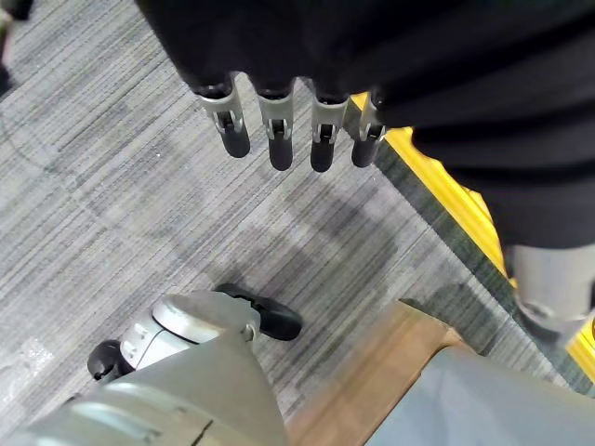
Input: Am I right that the surface at 387,404 is closer to the camera than the surface at 254,250, or not? Answer yes or no.
Output: yes
Input: How far is the surface at 425,345 away from the surface at 492,122? [inches]
Output: 19.4 in
Input: If I drew a straight line from the surface at 580,192 to the surface at 387,404, how long would it be? [inches]
Output: 18.9 in
Input: Quick one: depth of the surface at 580,192? [inches]
Output: 2.6 in
